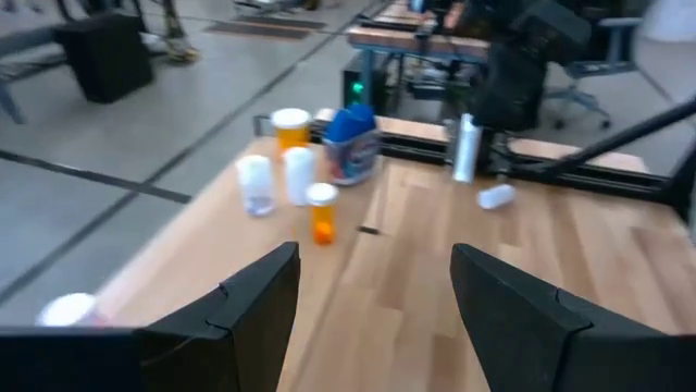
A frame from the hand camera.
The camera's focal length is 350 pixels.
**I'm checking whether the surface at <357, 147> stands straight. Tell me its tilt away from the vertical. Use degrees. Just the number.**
5

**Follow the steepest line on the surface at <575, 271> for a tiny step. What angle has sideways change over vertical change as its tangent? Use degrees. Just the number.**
90

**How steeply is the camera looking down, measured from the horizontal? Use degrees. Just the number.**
38

